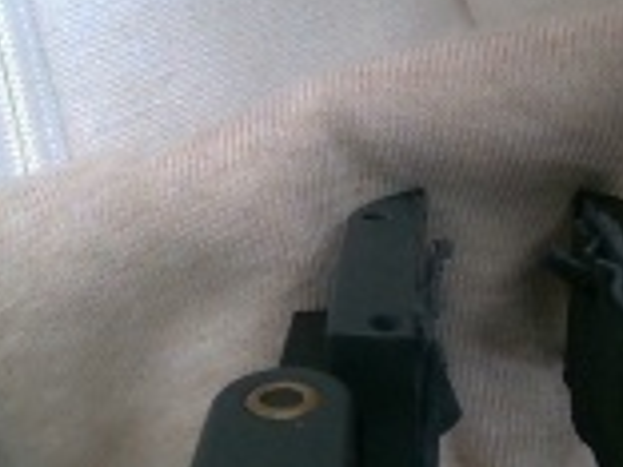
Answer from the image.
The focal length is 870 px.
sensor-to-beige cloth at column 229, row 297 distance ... 0.099 meters
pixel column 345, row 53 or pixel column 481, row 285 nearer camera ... Pixel column 481, row 285
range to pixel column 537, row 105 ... 0.094 meters
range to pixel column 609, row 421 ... 0.085 meters
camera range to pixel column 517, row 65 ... 0.094 meters
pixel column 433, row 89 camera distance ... 0.097 meters
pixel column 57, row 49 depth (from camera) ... 0.127 meters
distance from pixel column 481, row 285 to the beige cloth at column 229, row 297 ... 0.030 meters
